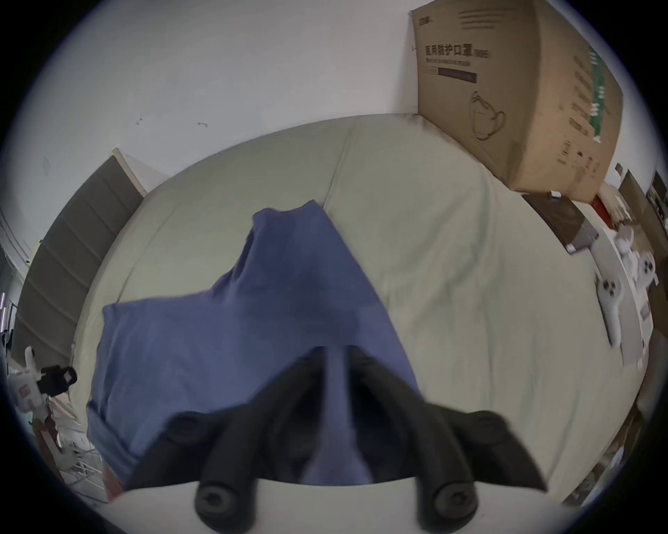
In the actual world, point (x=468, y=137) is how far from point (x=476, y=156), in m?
0.07 m.
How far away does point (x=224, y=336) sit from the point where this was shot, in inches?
8 in.
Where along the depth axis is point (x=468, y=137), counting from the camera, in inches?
15 in.
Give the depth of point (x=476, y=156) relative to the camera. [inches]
14 in.
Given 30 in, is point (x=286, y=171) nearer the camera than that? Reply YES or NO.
YES.
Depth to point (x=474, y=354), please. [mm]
151 mm.
